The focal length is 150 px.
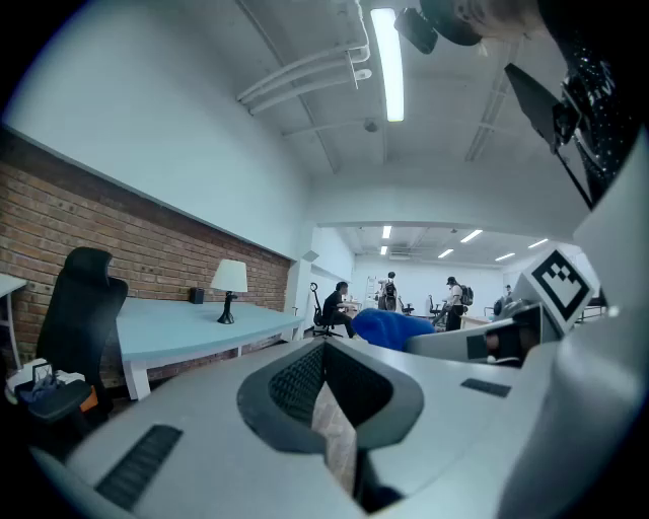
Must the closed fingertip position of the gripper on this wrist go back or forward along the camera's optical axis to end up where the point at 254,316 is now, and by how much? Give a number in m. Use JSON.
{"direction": "forward", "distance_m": 0.969}

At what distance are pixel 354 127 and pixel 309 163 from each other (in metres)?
1.040

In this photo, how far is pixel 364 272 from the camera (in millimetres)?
6674

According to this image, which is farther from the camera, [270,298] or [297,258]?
[297,258]

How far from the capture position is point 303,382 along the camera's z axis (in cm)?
8.0

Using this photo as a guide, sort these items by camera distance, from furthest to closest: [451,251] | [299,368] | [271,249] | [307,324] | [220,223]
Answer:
1. [451,251]
2. [307,324]
3. [271,249]
4. [220,223]
5. [299,368]

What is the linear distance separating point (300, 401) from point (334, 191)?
299.3 centimetres

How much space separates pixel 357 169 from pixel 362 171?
0.385 feet

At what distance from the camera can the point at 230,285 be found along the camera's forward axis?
76.3cm

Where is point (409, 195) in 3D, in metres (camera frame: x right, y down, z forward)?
(1.421, -1.092, 2.203)

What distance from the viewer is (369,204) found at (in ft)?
7.935

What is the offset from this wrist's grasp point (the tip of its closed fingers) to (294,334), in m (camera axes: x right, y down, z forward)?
(-0.254, 0.586, 1.149)

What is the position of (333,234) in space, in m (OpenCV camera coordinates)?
(0.297, -0.761, 4.284)

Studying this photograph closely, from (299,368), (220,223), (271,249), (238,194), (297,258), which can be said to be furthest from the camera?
(297,258)

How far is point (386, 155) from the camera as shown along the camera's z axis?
2.283 metres

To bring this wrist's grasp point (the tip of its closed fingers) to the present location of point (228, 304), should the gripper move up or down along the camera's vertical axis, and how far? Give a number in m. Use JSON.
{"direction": "down", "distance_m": 0.203}

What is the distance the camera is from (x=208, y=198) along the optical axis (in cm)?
105.5

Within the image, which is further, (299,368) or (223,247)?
(223,247)

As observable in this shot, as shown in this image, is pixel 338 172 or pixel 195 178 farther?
pixel 338 172

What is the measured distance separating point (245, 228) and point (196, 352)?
4.300 ft

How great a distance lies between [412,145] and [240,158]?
2.614 metres

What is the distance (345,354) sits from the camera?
0.087 metres

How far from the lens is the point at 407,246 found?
604.9 centimetres

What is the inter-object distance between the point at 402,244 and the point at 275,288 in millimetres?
5659

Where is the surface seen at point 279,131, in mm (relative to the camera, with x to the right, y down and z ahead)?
(-633, -1912, 1797)

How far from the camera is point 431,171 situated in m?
2.107

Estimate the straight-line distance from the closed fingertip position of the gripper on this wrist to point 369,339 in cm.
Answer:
6.0
